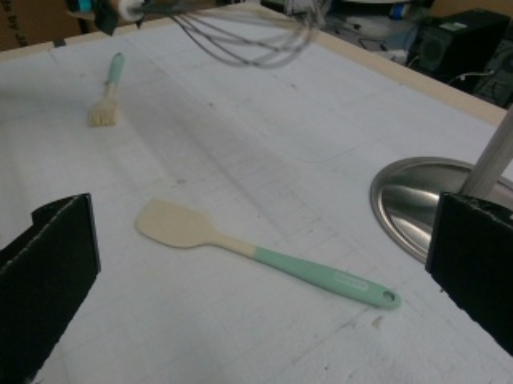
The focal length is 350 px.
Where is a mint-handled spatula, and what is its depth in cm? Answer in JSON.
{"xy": [170, 223], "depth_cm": 29.3}
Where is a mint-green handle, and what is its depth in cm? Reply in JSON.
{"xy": [345, 284], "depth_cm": 24.1}
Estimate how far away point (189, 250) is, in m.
0.27
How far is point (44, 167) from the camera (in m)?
0.35
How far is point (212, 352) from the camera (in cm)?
21.6
